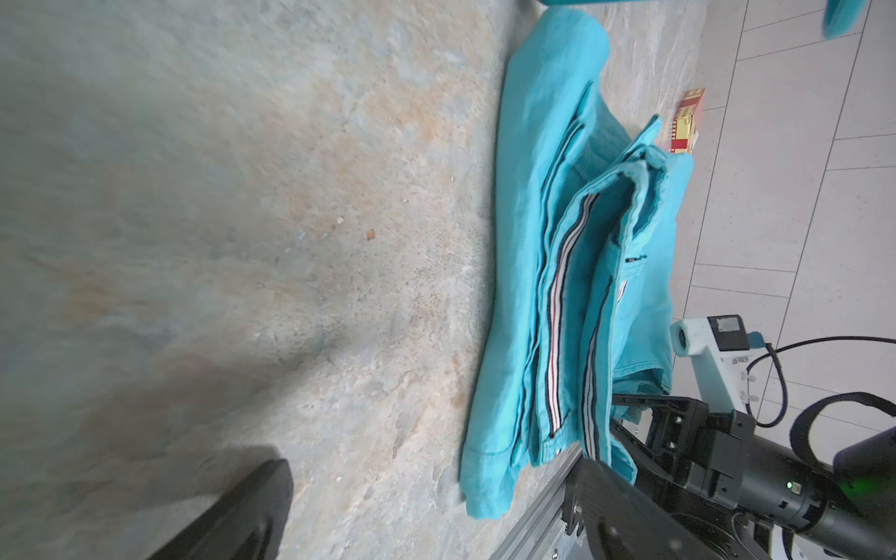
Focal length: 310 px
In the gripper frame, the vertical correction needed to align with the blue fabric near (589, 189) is 57 millimeters up.
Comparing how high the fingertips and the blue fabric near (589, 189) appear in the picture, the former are lower.
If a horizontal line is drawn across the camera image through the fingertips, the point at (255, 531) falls below it.
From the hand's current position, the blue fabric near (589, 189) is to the right.
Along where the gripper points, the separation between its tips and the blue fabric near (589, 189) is 95 millimeters.
